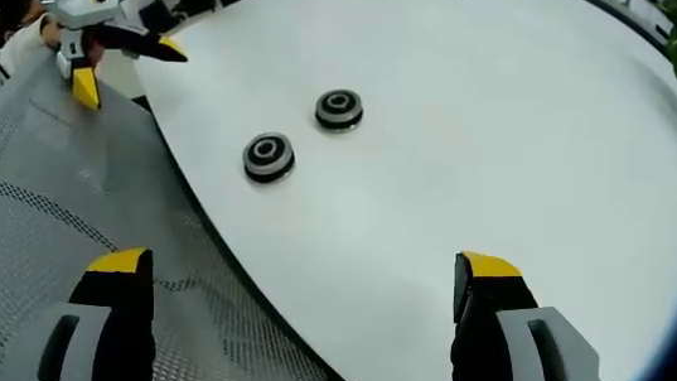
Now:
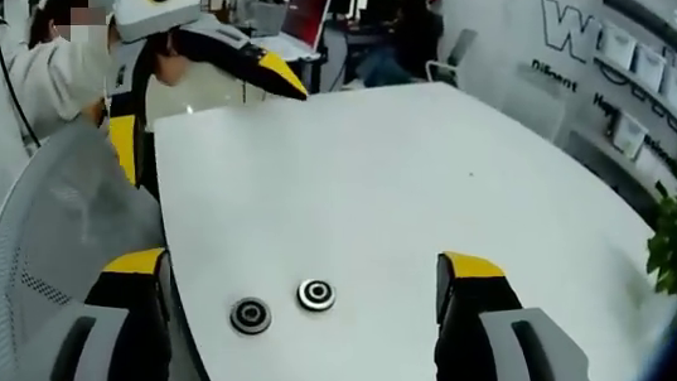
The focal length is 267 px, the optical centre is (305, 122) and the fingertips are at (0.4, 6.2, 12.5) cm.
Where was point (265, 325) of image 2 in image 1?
[285, 161]
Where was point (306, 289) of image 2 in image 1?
[325, 102]
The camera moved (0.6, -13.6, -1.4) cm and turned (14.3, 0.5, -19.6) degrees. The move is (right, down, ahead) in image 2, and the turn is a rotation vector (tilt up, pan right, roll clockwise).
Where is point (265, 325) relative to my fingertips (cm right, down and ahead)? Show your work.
Match in image 1: (285, 161)
Lens distortion: too large to triangulate
Depth ≈ 21.3 cm
Right of the camera ≈ -4.0 cm
Down from the camera ≈ 20.7 cm
From the fingertips = (right, down, depth) - fingertips = (-4.0, 20.7, 21.3) - (0.4, 6.2, 12.5) = (-4.4, 14.5, 8.8) cm
Is that point where the fingertips would close? no
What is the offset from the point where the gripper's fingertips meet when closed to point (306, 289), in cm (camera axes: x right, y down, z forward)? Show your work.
Match in image 1: (325, 102)
Lens distortion: too large to triangulate
Depth ≈ 25.6 cm
Right of the camera ≈ 0.2 cm
Down from the camera ≈ 18.5 cm
From the fingertips = (right, down, depth) - fingertips = (0.2, 18.5, 25.6) - (0.4, 6.2, 12.5) = (-0.2, 12.3, 13.1) cm
Is that point where the fingertips would close? no
